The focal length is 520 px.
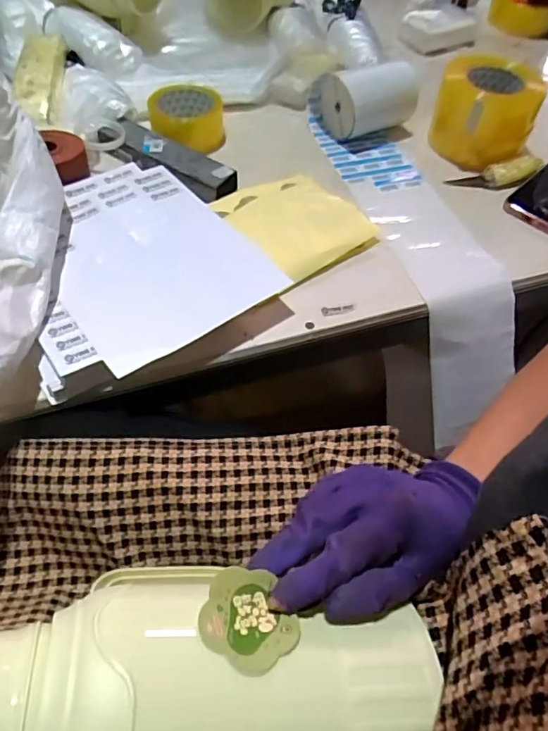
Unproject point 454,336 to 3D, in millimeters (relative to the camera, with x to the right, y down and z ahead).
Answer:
(203, -32, 580)

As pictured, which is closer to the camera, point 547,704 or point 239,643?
point 547,704

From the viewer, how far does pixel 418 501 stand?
1.049 ft

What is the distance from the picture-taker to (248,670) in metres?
0.261

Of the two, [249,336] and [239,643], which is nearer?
[239,643]

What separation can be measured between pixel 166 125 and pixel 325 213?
0.824 feet

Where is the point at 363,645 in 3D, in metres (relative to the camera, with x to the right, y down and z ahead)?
(0.050, 0.156, 0.287)

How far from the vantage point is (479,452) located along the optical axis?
1.313 feet

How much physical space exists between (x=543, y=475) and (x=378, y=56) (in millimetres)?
783

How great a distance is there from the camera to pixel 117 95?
69.0cm

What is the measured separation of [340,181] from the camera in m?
0.690

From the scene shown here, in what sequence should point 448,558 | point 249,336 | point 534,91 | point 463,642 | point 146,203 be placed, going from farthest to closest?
point 534,91 > point 146,203 > point 249,336 > point 448,558 > point 463,642

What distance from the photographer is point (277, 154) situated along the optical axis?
28.07 inches

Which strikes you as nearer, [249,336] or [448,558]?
[448,558]

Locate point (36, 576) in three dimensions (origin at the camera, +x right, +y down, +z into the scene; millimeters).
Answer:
(-207, 184, 449)

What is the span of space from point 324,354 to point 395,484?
0.879 feet

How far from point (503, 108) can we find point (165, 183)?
0.461 metres

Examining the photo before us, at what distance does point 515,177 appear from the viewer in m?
0.692

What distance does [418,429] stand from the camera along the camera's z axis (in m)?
0.814

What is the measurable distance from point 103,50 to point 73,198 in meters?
0.323

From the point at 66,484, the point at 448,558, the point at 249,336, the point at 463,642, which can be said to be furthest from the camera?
the point at 249,336

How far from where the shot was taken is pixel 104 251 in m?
0.574

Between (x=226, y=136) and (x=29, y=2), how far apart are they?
400 mm
